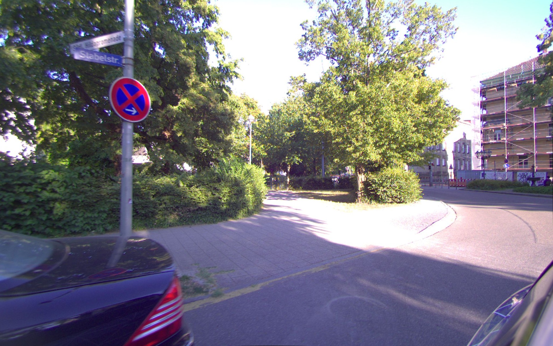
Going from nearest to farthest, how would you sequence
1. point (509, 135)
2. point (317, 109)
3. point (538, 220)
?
1. point (538, 220)
2. point (317, 109)
3. point (509, 135)

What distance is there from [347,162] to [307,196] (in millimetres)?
6054

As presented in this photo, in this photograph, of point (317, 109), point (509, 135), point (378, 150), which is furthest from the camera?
point (509, 135)

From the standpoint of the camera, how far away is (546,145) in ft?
126

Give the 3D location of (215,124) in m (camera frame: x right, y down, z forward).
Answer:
(-2.29, -1.73, 11.40)

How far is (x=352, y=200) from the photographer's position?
15.3 meters

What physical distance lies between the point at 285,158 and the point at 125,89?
2201cm

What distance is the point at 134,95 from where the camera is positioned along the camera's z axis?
402 cm

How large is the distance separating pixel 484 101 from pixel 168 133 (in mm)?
50110

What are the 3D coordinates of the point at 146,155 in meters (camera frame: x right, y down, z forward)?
(-4.42, -0.47, 9.99)

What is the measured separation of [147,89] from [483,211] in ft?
43.2

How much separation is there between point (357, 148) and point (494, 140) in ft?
140

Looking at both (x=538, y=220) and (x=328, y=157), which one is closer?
(x=538, y=220)

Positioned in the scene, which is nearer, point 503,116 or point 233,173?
point 233,173

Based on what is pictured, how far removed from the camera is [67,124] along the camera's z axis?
878cm

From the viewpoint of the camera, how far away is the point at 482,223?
353 inches

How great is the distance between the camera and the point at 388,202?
13.5 meters

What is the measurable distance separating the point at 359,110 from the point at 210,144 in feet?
20.0

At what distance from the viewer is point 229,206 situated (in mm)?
9839

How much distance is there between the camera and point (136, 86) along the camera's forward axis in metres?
4.05

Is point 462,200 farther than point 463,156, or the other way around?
point 463,156

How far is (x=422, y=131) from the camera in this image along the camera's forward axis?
464 inches

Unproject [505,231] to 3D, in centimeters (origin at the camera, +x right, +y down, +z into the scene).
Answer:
(612, 157, 753)
